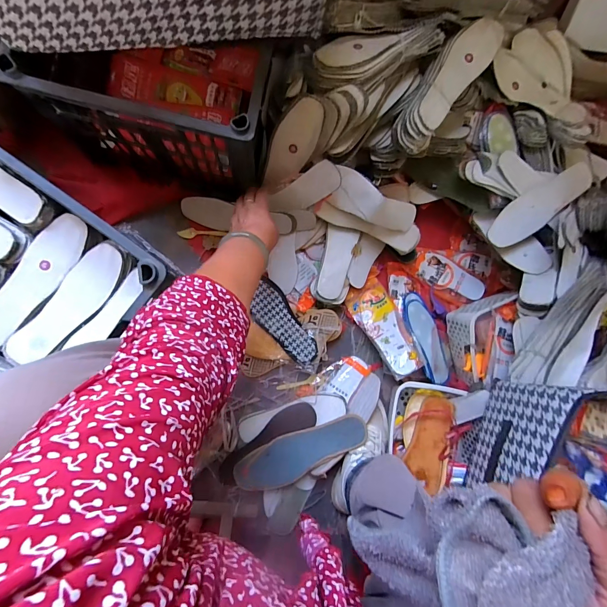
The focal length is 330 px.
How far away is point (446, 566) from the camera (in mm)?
173

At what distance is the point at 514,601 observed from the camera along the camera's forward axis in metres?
0.158

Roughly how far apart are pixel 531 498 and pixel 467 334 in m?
0.503

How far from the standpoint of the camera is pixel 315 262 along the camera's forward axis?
0.707 m

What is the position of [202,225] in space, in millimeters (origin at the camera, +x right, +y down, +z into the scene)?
(-216, -166, 698)

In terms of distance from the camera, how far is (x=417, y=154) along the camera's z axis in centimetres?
62.4

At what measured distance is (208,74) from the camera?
65.3cm

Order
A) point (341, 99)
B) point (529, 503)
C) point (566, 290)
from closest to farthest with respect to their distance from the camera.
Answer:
point (529, 503) → point (341, 99) → point (566, 290)

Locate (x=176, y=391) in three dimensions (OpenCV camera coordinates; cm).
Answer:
(-8.1, 5.6, 20.8)

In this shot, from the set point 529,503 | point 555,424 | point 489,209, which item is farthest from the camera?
point 489,209

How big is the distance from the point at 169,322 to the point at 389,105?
0.556 meters

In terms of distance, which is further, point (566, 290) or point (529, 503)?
point (566, 290)

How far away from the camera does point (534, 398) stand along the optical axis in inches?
19.93

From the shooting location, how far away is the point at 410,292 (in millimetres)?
744

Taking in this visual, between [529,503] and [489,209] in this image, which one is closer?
[529,503]

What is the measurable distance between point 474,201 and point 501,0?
324mm

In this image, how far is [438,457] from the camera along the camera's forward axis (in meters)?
0.645

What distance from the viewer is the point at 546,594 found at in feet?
0.531

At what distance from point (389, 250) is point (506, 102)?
13.39 inches

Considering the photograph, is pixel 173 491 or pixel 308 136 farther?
pixel 308 136

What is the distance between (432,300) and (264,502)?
56.0 centimetres

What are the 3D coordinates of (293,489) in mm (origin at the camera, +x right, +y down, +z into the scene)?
(-21, 380, 670)

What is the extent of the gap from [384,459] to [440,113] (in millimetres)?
590
